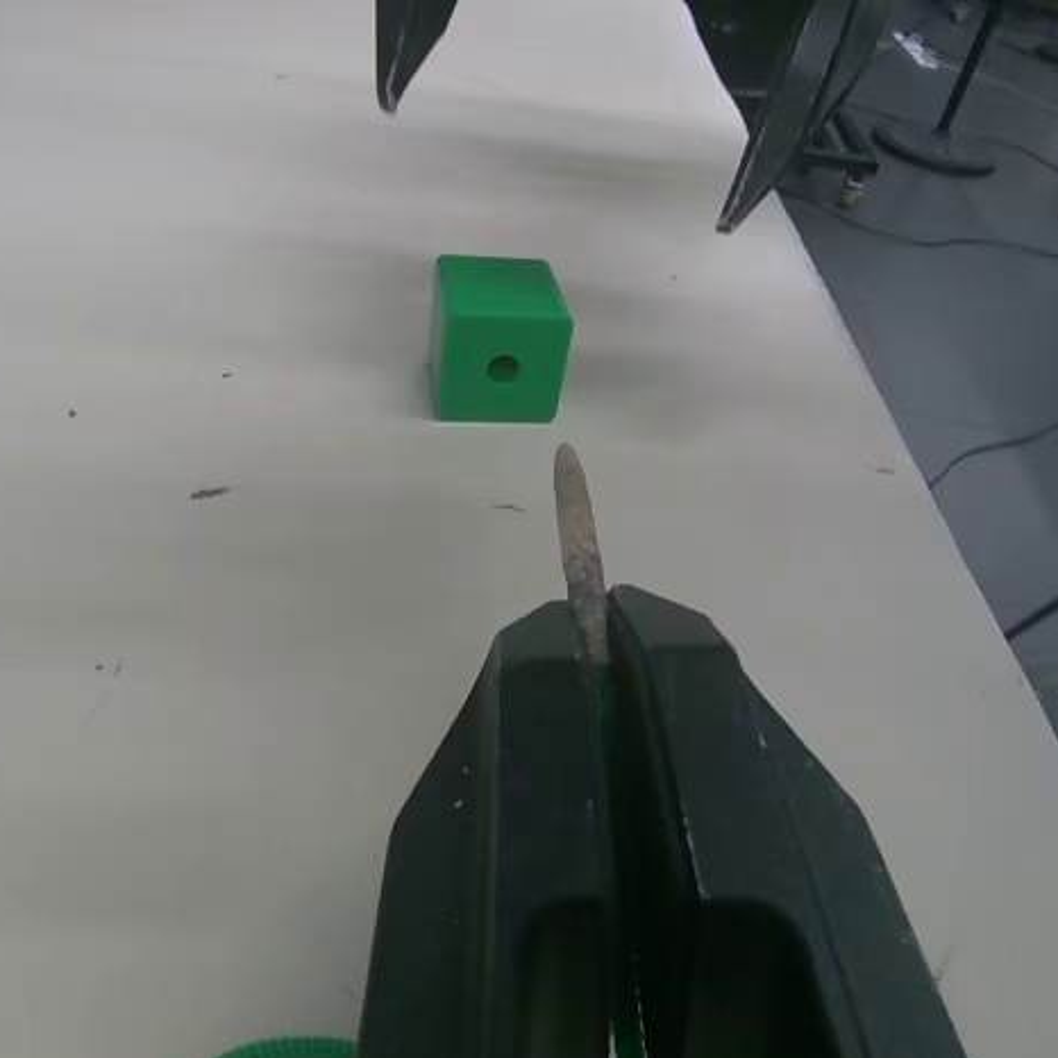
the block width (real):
3.1 cm.
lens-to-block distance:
19.9 cm.
